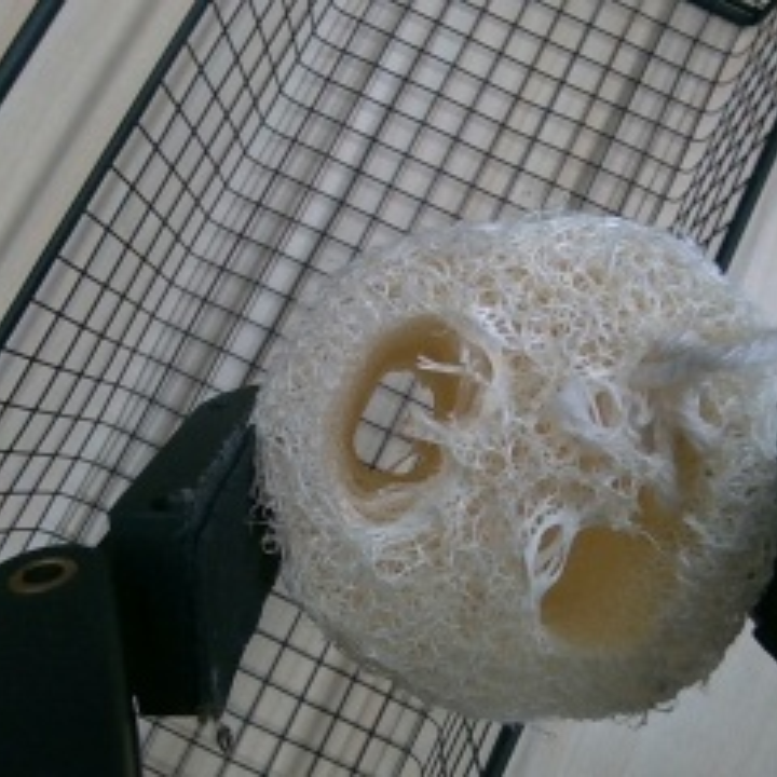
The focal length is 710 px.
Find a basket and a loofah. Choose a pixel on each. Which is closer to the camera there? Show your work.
Basket: at (344, 121), depth ~ 25.3 cm
Loofah: at (529, 564), depth ~ 7.6 cm
Compare the depths: 7.6 < 25.3
Answer: loofah
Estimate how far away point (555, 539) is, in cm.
7.7
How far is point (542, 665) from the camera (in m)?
0.078
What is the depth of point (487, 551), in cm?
7.7
